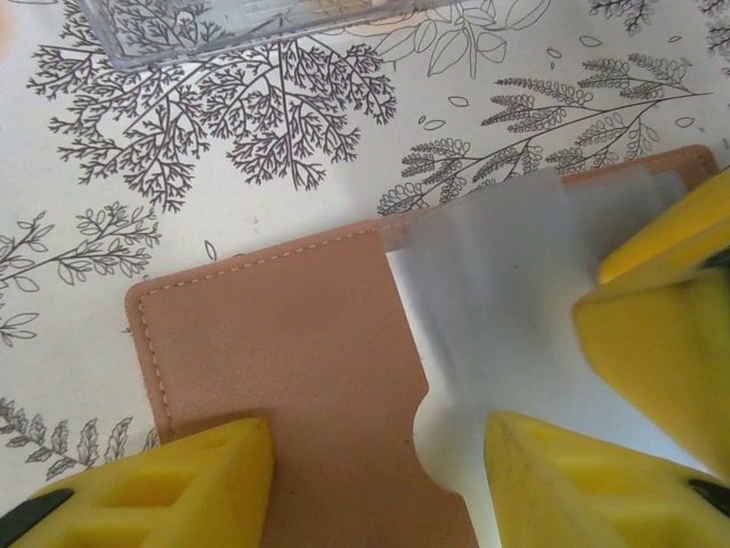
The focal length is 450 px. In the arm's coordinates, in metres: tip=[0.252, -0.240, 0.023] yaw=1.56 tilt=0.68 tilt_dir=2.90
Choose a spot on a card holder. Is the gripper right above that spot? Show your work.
Card holder: pixel (285, 377)
Where the gripper would land: (370, 431)
Offset right in the picture: about -0.019 m
Offset up in the picture: about 0.013 m
Picture right, in the arm's axes = (cos(yaw), sin(yaw)) = (cos(1.56), sin(1.56)) = (0.011, 1.000)
Picture up, in the arm's axes = (-sin(yaw), cos(yaw)) = (-1.000, 0.011)
Move = offset right * picture right + offset up * picture up = -0.019 * (0.011, 1.000) + 0.013 * (-1.000, 0.011) = (-0.013, -0.019) m
Goal = tip + move = (0.252, -0.240) + (-0.013, -0.019) = (0.239, -0.259) m
Length of the move = sqrt((-0.013)^2 + (-0.019)^2) = 0.023 m
Lined up (within 0.02 m)? 0.023 >= 0.02, so no
